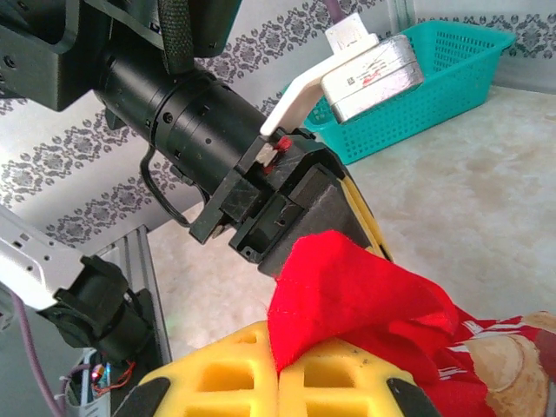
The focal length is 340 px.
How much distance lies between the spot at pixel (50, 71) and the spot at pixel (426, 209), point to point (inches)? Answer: 17.3 in.
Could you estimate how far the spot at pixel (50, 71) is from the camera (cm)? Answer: 16.7 cm.
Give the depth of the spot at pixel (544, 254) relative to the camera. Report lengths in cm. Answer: 35.6 cm.
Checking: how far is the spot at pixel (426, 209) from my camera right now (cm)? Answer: 46.6 cm.
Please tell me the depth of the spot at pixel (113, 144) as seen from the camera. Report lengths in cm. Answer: 64.6 cm.
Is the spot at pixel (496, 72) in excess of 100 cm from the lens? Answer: No.
